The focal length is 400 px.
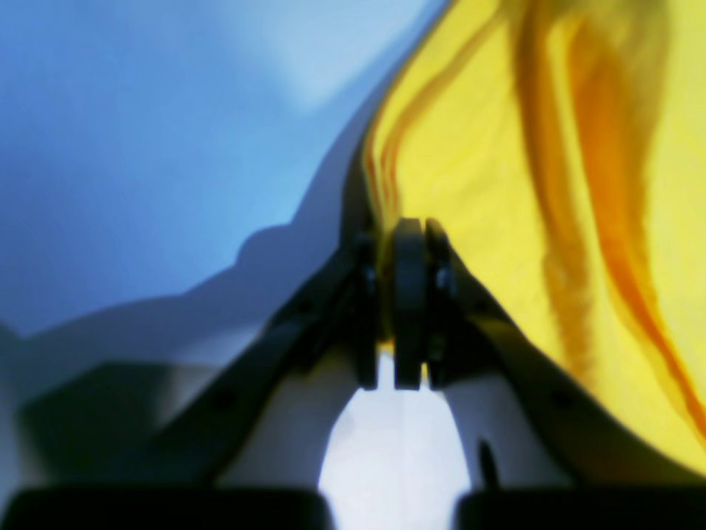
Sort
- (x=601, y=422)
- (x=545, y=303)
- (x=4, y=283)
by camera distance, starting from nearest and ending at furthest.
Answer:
(x=601, y=422) < (x=4, y=283) < (x=545, y=303)

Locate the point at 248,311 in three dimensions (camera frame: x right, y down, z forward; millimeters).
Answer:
(-28, 13, 114)

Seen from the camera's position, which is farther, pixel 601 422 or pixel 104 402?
pixel 104 402

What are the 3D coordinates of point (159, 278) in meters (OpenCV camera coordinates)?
(-0.048, 0.003, 0.105)

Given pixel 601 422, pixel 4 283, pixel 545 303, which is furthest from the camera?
pixel 545 303

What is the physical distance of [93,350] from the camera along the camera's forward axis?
0.329 ft

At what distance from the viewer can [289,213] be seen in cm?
11.8

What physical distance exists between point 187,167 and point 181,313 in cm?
3.7

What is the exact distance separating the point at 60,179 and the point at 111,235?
15 millimetres

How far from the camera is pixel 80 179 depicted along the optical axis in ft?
0.320

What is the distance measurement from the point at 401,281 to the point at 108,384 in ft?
0.243

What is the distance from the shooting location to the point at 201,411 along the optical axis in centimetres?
6.3

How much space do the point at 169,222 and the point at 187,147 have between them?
0.019 m

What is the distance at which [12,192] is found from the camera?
0.093 m

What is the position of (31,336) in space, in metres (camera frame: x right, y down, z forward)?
(-0.070, 0.016, 0.096)

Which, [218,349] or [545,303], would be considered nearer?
[218,349]

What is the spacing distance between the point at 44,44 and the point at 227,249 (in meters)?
0.058

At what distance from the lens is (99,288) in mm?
100

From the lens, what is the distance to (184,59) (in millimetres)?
105

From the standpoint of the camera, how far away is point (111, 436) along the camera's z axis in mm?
102

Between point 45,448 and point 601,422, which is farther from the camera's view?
point 45,448

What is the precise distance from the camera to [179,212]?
0.348 ft
